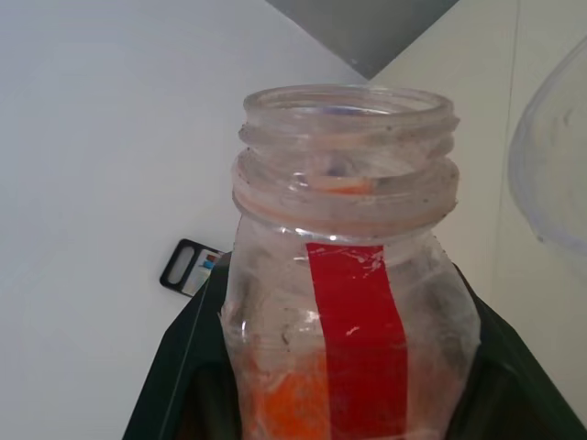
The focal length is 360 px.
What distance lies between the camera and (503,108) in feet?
1.158

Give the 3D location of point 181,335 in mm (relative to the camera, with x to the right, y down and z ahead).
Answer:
(-20, 21, 66)

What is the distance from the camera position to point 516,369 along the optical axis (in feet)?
0.202

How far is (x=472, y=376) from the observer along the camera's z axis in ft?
0.209

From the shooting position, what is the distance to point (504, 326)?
69 mm

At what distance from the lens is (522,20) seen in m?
0.406

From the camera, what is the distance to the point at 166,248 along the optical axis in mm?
559

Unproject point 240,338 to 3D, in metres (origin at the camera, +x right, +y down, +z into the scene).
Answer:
(-0.009, 0.020, 0.062)

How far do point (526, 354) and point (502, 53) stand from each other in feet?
1.474

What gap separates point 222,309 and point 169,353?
0.039 feet

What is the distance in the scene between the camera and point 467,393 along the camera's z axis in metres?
0.064

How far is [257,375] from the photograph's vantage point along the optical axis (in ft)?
0.197

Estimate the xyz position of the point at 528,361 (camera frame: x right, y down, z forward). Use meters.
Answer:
(0.042, 0.025, 0.064)

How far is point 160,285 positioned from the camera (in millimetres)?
541
